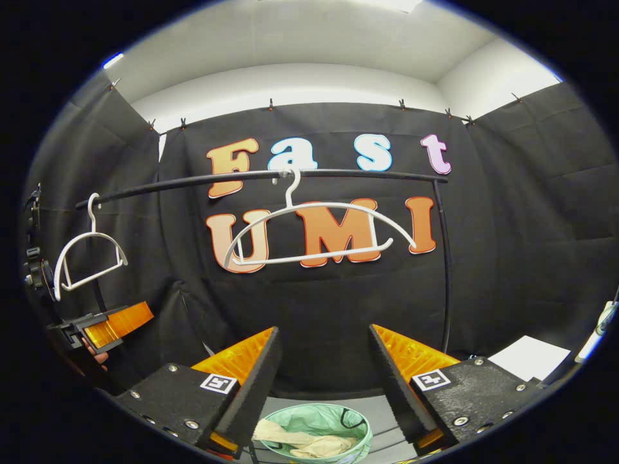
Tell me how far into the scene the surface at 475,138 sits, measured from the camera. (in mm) I'd say 977 mm.
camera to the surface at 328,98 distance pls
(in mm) Estimated at 1057 mm.
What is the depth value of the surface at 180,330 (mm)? Roughly 791 mm from the viewpoint.
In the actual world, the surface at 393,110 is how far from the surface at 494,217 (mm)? I'd say 1029 mm.
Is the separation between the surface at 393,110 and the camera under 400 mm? no
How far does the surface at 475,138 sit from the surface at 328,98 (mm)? roughly 1094 mm
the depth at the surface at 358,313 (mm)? It's about 927 mm away.
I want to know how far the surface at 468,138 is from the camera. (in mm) Estimated at 996 mm.
